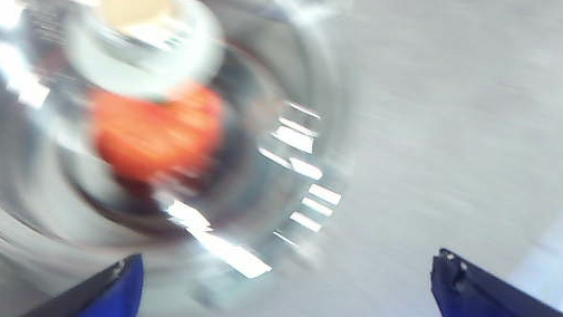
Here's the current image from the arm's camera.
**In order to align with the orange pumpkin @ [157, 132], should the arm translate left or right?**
left

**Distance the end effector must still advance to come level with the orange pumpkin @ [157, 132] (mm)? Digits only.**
187

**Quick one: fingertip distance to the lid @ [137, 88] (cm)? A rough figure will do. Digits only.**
16

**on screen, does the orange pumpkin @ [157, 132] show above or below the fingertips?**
above

